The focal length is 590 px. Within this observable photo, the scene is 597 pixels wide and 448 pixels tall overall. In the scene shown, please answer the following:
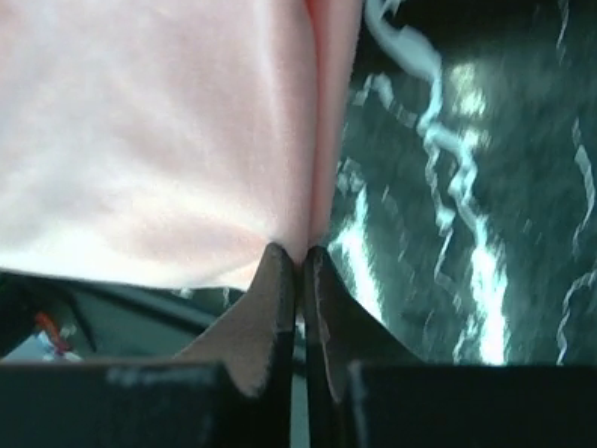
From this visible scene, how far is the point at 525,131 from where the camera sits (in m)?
0.198

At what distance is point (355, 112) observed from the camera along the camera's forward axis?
23.5 cm

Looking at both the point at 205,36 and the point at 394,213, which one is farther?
the point at 394,213

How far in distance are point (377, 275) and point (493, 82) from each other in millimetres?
119

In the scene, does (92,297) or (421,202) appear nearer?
(421,202)

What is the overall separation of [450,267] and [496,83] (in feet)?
0.295

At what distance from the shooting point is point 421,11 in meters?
0.193

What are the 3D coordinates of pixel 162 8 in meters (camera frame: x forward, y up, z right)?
(0.203, 0.076, -0.048)

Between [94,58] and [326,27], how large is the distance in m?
0.113

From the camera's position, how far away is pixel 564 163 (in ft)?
0.644

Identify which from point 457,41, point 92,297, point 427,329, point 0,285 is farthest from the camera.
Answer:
point 0,285

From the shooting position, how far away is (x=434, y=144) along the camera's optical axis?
22.2 centimetres

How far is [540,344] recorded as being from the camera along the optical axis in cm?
25.1

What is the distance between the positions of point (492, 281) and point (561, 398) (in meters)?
0.223

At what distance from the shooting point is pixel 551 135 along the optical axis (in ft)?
0.634

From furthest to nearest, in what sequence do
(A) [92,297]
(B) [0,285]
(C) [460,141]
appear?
1. (B) [0,285]
2. (A) [92,297]
3. (C) [460,141]

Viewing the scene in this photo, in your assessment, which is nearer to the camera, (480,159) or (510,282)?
(480,159)

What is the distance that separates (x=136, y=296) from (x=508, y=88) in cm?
34.8

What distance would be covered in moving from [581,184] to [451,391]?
0.614 feet

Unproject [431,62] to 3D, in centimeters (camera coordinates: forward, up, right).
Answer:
(20.2, 5.7, 4.7)

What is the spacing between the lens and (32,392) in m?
0.034

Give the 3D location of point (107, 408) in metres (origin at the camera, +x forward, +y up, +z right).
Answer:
(0.034, -0.010, -0.011)

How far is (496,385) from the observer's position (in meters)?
0.034
